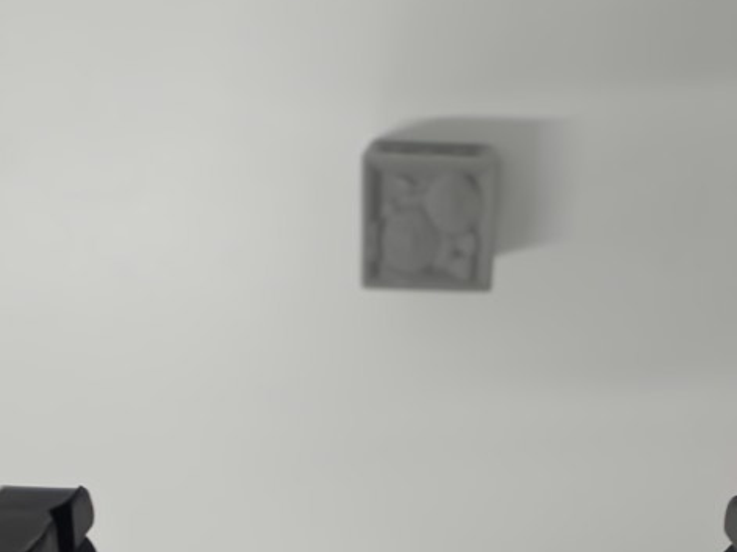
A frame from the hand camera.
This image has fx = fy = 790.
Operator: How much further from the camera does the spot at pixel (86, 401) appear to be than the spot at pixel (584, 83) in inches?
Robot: 2.3 inches
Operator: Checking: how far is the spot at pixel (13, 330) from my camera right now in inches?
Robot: 15.6 inches
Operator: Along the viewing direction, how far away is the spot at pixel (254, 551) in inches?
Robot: 16.4 inches
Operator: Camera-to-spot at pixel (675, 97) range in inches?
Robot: 13.5 inches
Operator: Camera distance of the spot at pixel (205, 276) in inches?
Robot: 15.0 inches
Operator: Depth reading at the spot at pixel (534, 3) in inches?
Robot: 13.4 inches
